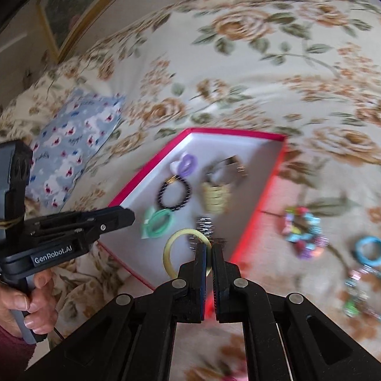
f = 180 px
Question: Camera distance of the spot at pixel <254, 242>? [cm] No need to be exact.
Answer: about 18 cm

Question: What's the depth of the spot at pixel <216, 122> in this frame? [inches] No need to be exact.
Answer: about 17 in

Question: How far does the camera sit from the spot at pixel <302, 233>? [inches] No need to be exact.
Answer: about 6 in

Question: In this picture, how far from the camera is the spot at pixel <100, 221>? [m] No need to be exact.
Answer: about 0.15 m

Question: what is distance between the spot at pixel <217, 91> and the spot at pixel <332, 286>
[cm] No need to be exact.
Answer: about 53 cm

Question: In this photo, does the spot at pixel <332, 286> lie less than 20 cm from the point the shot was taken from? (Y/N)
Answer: Y

